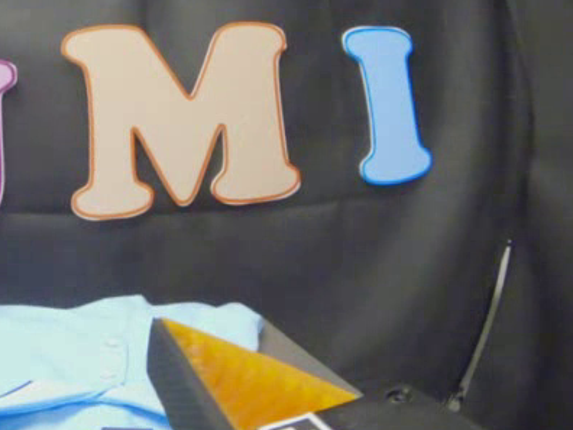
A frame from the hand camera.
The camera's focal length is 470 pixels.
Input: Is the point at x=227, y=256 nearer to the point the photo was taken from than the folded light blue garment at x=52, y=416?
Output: No.
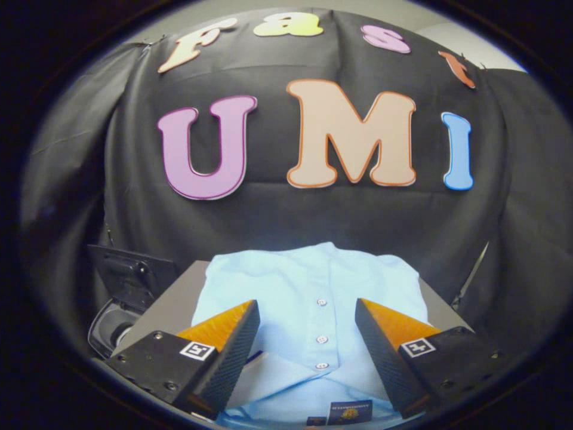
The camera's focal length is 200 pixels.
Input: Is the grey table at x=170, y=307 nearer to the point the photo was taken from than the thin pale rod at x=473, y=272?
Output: Yes.
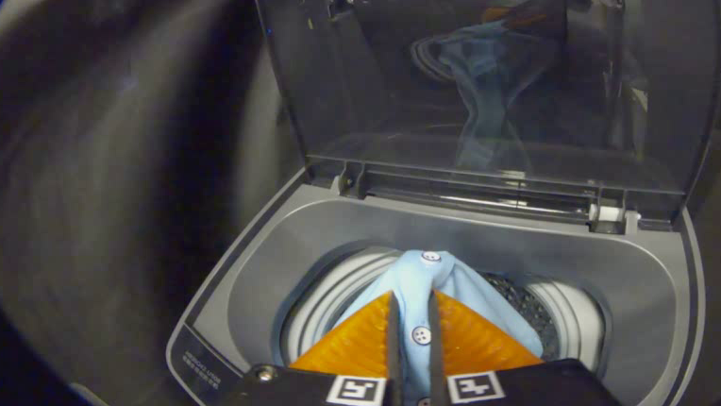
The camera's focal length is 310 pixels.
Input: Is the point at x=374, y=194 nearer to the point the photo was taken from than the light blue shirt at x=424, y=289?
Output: No.
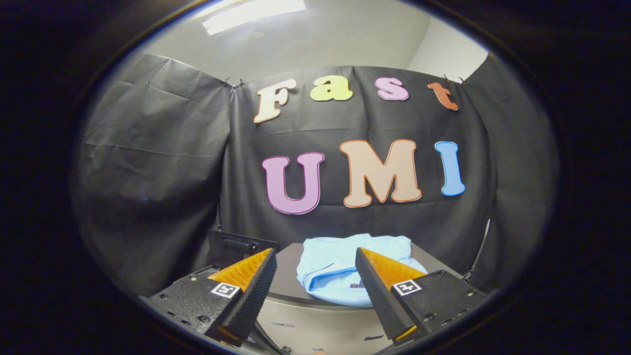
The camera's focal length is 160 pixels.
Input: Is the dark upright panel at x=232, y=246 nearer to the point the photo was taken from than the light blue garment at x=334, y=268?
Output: No.
